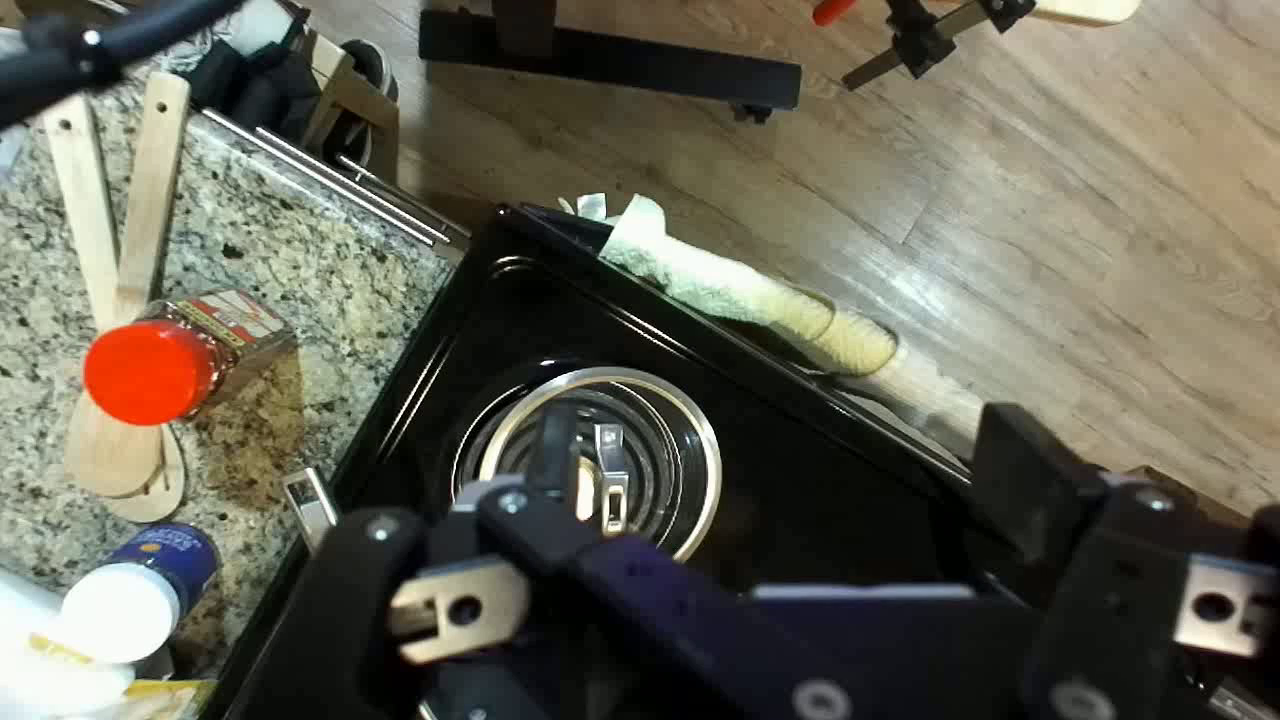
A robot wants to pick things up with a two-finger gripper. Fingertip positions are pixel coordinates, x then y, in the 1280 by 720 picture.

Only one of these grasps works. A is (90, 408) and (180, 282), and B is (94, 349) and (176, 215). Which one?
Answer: A

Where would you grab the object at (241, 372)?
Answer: [[133, 303], [210, 428]]

